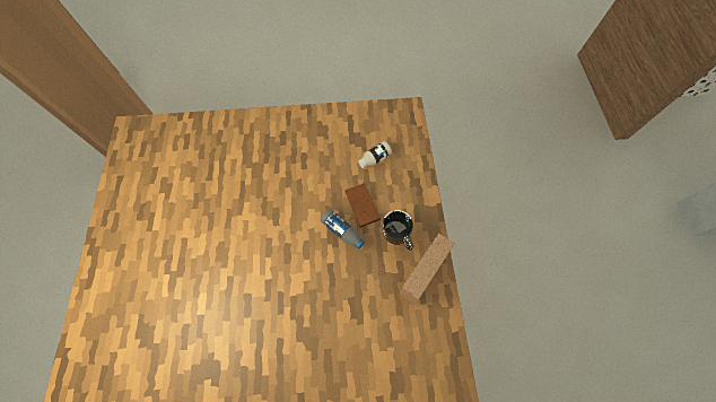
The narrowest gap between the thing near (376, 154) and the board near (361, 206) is 5.1 cm.
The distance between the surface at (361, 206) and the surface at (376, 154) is 17.9 cm.
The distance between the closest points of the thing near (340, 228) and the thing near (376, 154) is 17.7 cm.
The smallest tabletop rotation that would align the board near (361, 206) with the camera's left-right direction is 68°.
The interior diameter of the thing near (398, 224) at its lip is 8.3 cm.
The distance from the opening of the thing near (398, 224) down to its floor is 7.5 cm.
